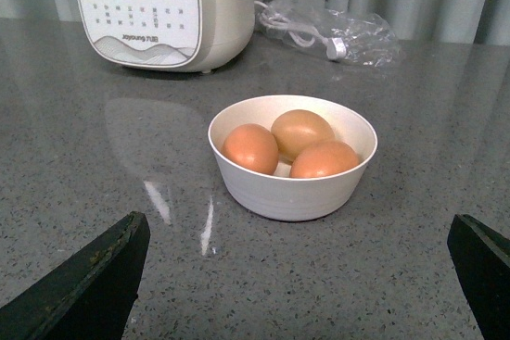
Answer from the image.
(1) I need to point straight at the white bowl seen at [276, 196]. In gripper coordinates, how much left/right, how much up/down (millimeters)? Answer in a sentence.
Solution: It's 1 mm right and 74 mm down in the gripper's frame.
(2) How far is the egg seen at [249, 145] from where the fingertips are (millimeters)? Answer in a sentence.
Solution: From the fingertips, the distance to the egg seen at [249, 145] comes to 161 mm.
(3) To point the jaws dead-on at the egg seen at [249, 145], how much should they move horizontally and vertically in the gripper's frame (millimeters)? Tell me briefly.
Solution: Move 17 mm left and 63 mm down.
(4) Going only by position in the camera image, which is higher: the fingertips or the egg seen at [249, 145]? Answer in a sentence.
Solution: In the camera image, the egg seen at [249, 145] appears higher than the fingertips.
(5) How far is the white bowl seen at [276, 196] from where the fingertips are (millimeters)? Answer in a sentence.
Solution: From the fingertips, the distance to the white bowl seen at [276, 196] comes to 127 mm.
